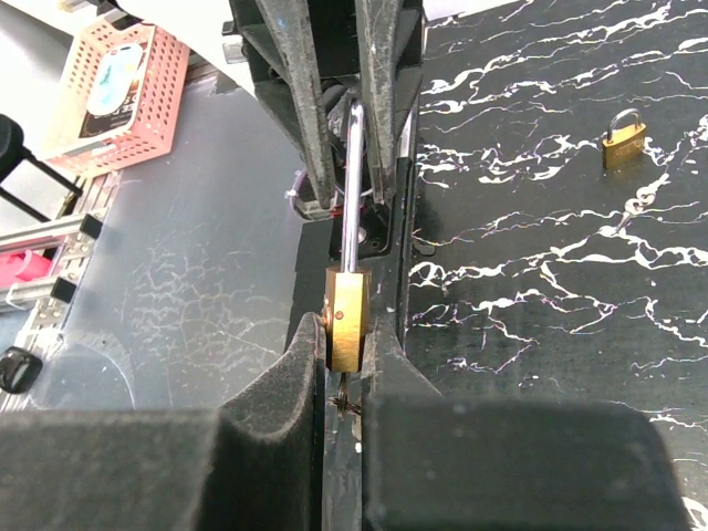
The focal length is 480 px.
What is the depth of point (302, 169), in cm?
60.0
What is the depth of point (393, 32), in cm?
13.7
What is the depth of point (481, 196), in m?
0.481
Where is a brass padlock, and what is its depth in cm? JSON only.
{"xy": [625, 138], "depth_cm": 41.3}
